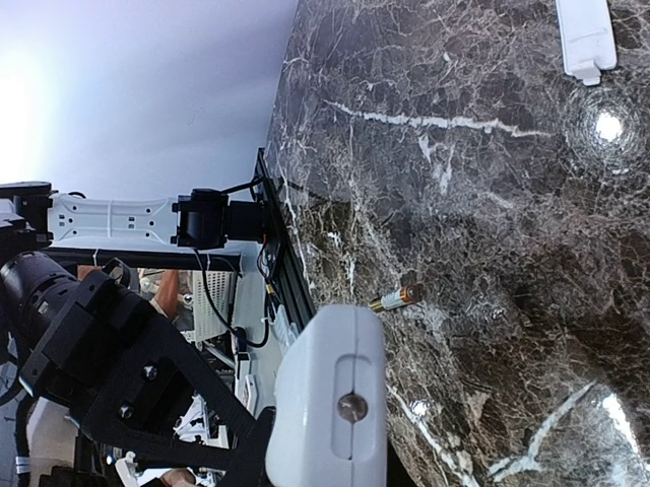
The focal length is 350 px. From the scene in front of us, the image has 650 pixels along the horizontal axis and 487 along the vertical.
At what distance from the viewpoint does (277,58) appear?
574 mm

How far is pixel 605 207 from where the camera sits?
0.092 m

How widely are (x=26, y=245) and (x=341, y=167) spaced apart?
0.268 metres

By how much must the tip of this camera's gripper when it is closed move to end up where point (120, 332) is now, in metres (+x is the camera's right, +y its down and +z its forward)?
(-0.083, -0.015, 0.034)

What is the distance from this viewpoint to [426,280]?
0.625 feet

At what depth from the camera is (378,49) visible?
0.805 feet

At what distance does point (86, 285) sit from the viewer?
0.417 feet

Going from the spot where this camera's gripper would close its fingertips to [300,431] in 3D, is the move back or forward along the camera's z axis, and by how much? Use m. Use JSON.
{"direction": "back", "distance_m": 0.042}

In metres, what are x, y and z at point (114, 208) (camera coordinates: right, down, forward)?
(-0.277, -0.049, 0.423)

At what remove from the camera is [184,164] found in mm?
664

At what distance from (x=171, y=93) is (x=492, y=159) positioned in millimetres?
600

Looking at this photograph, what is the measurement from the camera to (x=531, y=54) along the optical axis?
11.7 centimetres

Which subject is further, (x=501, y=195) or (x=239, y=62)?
(x=239, y=62)

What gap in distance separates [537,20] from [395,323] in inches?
7.45

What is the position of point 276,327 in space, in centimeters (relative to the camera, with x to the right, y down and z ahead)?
(-5.4, 11.6, 47.7)

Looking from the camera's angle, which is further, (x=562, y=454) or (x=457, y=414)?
(x=457, y=414)

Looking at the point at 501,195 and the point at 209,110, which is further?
the point at 209,110

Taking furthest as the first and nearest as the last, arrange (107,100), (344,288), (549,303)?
(107,100)
(344,288)
(549,303)

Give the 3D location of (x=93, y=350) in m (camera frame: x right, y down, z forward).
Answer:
(-0.095, 0.046, 0.124)

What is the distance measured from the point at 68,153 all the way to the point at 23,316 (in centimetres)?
59.1

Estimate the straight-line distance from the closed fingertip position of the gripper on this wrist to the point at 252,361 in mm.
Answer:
594

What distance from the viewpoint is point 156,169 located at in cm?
65.5

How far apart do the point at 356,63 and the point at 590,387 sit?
292mm

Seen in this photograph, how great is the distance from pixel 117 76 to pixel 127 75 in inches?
0.80

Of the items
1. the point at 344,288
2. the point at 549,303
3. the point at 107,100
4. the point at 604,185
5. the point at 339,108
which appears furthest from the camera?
the point at 107,100

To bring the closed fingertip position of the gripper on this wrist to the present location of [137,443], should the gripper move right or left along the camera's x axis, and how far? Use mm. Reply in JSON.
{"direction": "left", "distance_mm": 73}

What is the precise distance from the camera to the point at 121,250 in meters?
0.731
